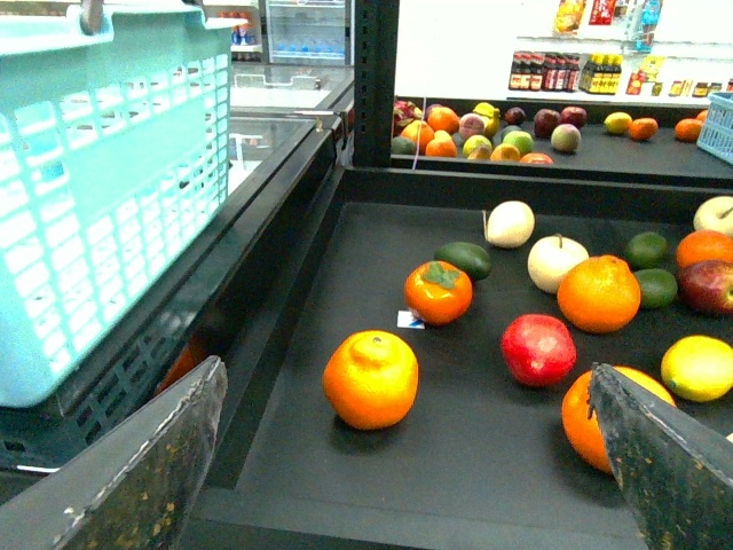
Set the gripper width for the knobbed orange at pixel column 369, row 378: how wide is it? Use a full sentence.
The estimated width of the knobbed orange at pixel column 369, row 378 is 0.10 m.
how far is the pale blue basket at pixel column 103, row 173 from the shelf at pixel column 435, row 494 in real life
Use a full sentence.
The pale blue basket at pixel column 103, row 173 lies at a distance from the shelf at pixel column 435, row 494 of about 0.38 m.
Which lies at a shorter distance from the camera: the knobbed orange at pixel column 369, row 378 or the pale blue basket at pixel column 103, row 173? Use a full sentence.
Of the knobbed orange at pixel column 369, row 378 and the pale blue basket at pixel column 103, row 173, the lower depth value goes to the pale blue basket.
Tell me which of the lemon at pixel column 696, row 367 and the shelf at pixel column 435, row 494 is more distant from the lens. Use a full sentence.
Comparing the shelf at pixel column 435, row 494 and the lemon at pixel column 696, row 367, the more distant object is the lemon.
